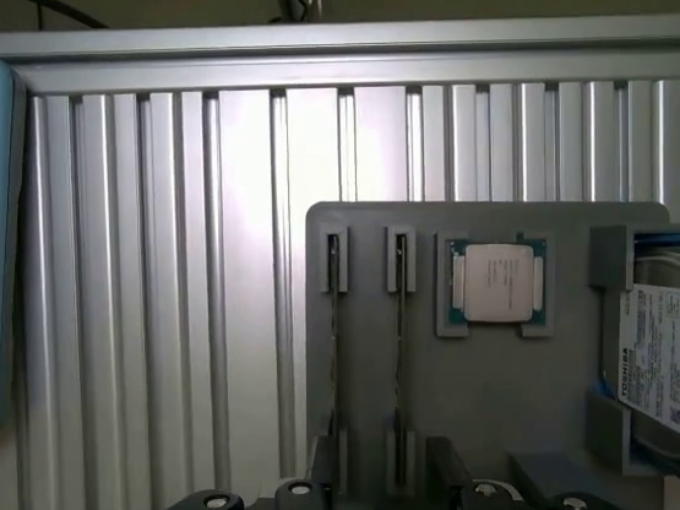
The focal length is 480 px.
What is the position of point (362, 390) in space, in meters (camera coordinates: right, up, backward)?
(0.013, -0.078, -0.274)

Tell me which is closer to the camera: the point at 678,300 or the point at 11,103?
the point at 678,300

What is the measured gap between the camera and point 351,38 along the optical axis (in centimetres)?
28.2

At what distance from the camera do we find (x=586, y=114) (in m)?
0.281

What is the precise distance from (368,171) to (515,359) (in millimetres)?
138

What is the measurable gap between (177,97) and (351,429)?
0.720ft

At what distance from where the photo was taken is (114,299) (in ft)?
0.938

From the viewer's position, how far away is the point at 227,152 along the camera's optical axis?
286mm

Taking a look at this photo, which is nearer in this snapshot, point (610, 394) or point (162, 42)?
point (610, 394)

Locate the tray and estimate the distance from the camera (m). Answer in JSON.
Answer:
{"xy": [494, 411], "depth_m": 0.273}

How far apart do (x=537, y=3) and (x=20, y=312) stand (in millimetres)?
1221

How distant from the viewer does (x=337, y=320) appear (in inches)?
10.66

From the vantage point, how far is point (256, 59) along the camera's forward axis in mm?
291

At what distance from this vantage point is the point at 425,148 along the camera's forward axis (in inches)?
11.14

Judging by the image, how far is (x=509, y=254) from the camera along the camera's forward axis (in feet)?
0.852

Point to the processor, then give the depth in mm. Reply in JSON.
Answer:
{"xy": [499, 286], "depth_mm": 260}

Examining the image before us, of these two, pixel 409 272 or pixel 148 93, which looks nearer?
pixel 409 272

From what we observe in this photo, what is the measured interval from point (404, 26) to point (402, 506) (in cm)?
27.8

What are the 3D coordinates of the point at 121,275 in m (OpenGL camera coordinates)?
(-0.129, -0.012, -0.286)
